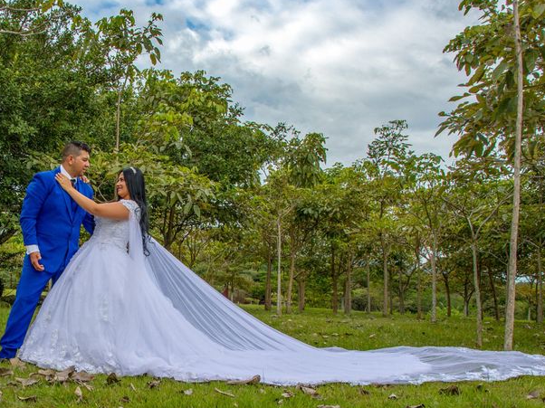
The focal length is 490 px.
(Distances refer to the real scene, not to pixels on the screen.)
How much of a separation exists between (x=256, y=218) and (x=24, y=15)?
28.4ft

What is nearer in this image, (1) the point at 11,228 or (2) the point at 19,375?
(2) the point at 19,375

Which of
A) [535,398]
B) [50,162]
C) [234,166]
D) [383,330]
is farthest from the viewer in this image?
[234,166]

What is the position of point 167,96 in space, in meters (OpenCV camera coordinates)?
(-2.14, -2.19, 9.83)

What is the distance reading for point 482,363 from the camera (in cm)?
469

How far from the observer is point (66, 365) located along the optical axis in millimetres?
4131

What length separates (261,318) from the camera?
37.1 ft

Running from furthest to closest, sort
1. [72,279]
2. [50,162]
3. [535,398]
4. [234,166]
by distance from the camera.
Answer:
[234,166] > [50,162] > [72,279] > [535,398]

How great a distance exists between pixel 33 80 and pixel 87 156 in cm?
621

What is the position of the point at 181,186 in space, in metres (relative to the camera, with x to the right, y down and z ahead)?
(-1.32, -0.25, 7.02)

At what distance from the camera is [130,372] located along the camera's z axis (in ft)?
13.2

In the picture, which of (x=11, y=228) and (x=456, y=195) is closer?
(x=456, y=195)

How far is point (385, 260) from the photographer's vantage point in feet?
52.6

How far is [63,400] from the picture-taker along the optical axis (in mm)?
3192

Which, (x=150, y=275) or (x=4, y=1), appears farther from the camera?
(x=4, y=1)

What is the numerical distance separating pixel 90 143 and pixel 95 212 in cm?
698

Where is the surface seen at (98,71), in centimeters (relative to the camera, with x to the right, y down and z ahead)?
(-404, -308, 1120)

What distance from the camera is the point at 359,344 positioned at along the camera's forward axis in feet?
24.6

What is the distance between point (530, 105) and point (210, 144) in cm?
804

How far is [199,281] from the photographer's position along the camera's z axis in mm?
5283

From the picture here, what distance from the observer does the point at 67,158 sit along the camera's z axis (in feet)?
15.5

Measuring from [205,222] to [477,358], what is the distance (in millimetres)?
9137

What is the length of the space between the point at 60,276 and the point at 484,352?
447cm
